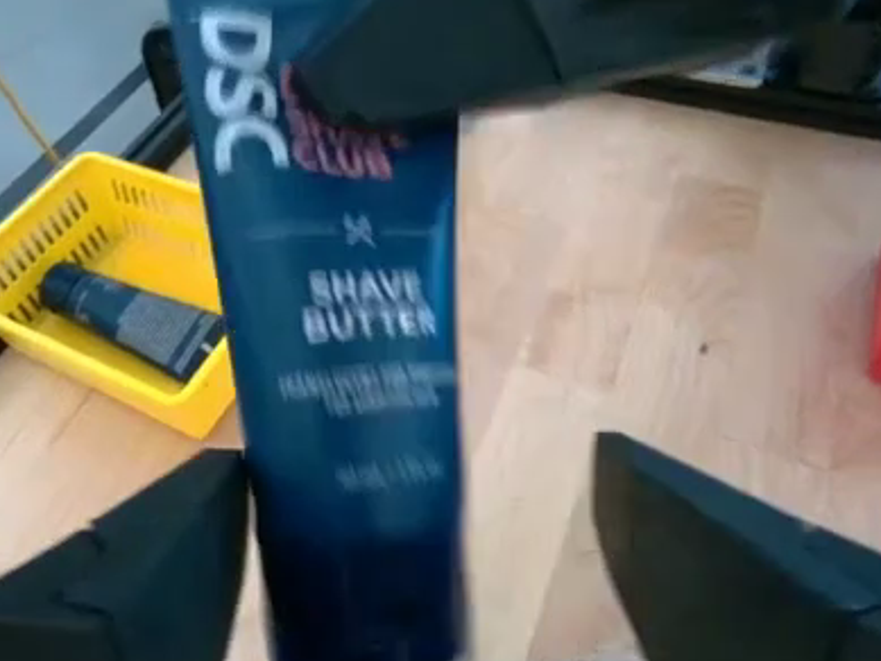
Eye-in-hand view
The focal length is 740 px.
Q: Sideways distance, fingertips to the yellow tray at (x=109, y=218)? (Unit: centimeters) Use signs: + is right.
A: -14.9
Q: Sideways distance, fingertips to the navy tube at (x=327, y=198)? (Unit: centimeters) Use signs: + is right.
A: -1.3
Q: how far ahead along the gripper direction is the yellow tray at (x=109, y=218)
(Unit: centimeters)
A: 31.9
